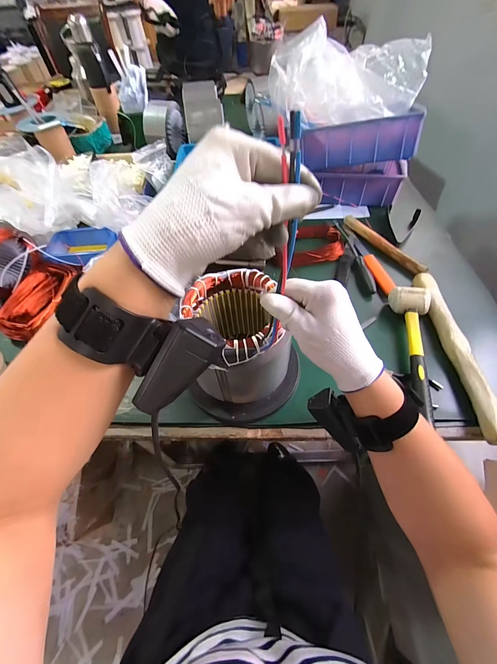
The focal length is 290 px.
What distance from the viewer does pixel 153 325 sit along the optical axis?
0.181 metres

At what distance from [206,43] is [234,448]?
1848 millimetres

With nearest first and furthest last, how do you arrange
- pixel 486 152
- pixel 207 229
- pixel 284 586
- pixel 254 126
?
pixel 207 229
pixel 284 586
pixel 254 126
pixel 486 152

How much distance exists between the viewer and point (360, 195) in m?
0.764

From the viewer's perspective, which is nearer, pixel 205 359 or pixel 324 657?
pixel 205 359

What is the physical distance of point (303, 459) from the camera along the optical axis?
119.7 centimetres

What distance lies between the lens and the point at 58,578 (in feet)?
3.300

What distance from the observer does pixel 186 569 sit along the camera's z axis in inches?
20.78

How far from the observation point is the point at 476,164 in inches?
44.02

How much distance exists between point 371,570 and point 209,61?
228.7 centimetres

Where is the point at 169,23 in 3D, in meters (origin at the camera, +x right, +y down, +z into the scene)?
(-0.346, -1.343, 1.255)

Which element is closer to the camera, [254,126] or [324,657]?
[324,657]

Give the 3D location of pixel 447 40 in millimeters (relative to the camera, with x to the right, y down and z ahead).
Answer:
(760, -1115, 1101)

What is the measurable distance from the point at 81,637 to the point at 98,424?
1.215 metres

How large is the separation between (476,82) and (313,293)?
1409mm

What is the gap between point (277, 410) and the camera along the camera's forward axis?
47.3 centimetres

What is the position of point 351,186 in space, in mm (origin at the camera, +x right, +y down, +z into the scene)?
(268, -377, 749)

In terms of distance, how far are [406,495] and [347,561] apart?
1.075m

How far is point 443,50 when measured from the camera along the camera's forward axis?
44.47 inches

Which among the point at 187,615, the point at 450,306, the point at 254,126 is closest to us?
the point at 187,615

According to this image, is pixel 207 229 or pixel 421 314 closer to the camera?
pixel 207 229

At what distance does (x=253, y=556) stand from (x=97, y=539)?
0.781m

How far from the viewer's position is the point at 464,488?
0.247 meters
